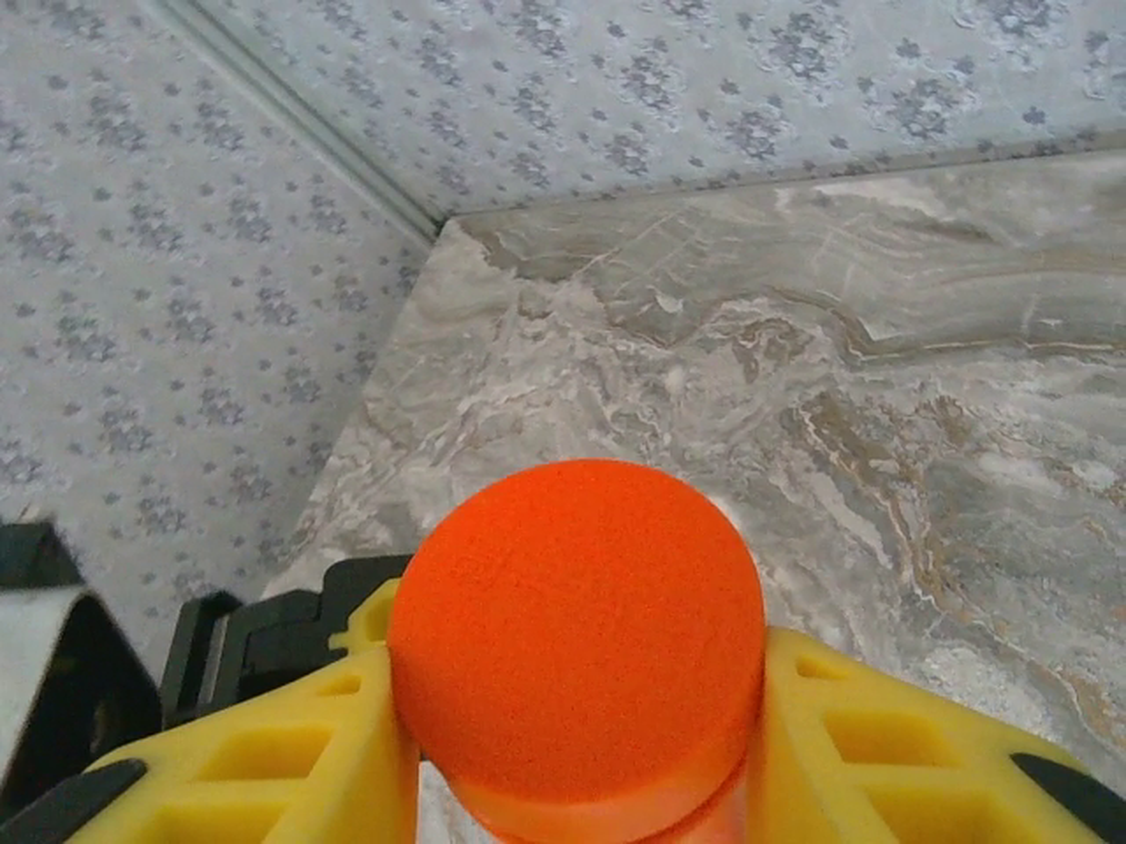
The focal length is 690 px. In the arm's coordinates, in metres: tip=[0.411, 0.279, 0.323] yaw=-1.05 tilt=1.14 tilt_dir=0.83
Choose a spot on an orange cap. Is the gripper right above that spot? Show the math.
Orange cap: at (576, 637)
Spot straight below the gripper: (573, 682)
Offset right in the image ≈ 0.006 m
Offset up in the image ≈ 0.002 m
Image right, in the arm's axes = (cos(yaw), sin(yaw)) = (cos(-1.05), sin(-1.05)) = (0.498, -0.867)
Image up, in the arm's axes = (-sin(yaw), cos(yaw)) = (0.867, 0.498)
Move = offset right · image right + offset up · image up = 0.006 · (0.498, -0.867) + 0.002 · (0.867, 0.498) = (0.005, -0.004) m
Goal = tip + move = (0.411, 0.279) + (0.005, -0.004) = (0.416, 0.275) m
Length of the move = √(0.005² + (-0.004)²) = 0.006 m
Lined up (within 0.02 m)? 0.006 < 0.02, so yes
